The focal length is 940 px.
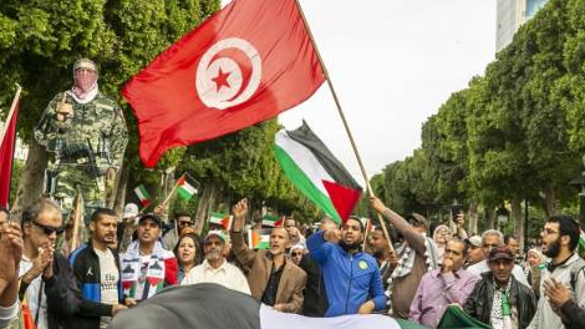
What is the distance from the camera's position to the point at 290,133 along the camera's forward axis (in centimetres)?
992

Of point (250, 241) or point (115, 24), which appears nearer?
point (250, 241)

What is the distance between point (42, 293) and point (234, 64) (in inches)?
151

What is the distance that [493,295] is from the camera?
8993mm

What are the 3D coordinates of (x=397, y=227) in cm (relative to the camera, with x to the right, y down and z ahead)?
(104, 62, 934)

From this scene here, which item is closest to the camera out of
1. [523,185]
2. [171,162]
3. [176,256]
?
[176,256]

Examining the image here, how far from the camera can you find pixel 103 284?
7.24 meters

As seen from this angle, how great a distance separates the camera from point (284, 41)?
965 centimetres

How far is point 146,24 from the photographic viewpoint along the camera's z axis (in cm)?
2112

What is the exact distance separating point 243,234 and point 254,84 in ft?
5.36

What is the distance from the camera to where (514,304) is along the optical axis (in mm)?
9042

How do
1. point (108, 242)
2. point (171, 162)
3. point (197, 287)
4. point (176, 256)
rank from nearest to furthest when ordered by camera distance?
point (197, 287) → point (108, 242) → point (176, 256) → point (171, 162)

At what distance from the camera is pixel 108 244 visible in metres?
7.43

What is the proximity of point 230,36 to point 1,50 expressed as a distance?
7.89 meters

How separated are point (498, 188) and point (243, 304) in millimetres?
44290

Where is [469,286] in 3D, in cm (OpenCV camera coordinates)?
(171, 117, 917)

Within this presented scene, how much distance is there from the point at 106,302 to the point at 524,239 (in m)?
54.8

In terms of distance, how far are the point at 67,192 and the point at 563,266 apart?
5.05 meters

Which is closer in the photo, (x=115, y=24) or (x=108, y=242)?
(x=108, y=242)

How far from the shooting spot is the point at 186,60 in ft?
31.6

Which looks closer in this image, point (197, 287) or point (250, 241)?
point (197, 287)

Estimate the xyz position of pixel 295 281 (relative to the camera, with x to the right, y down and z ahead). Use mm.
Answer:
(29, 1148, 9333)

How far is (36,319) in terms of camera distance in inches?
252
